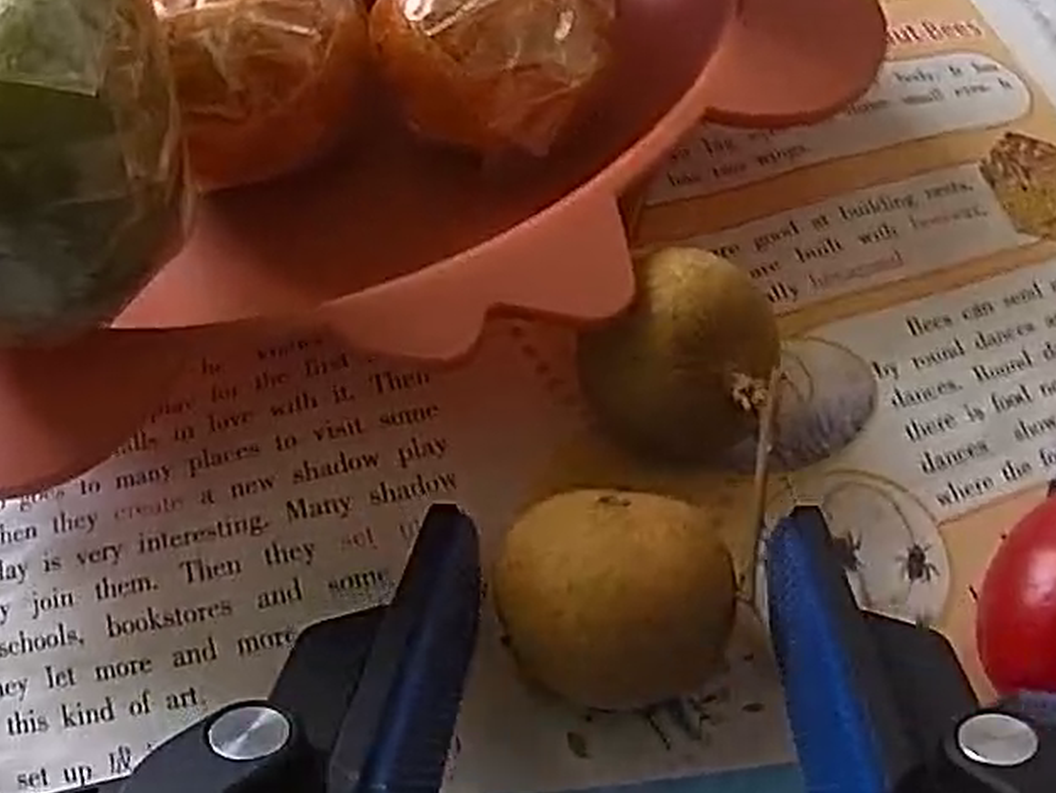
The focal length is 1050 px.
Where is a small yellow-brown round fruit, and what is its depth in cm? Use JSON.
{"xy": [680, 377], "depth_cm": 12.5}
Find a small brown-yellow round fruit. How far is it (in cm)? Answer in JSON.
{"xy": [614, 584], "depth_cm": 10.8}
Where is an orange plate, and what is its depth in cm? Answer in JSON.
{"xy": [397, 240], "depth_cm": 15.1}
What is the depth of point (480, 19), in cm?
14.0
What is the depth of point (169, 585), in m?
0.123
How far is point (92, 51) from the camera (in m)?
0.093
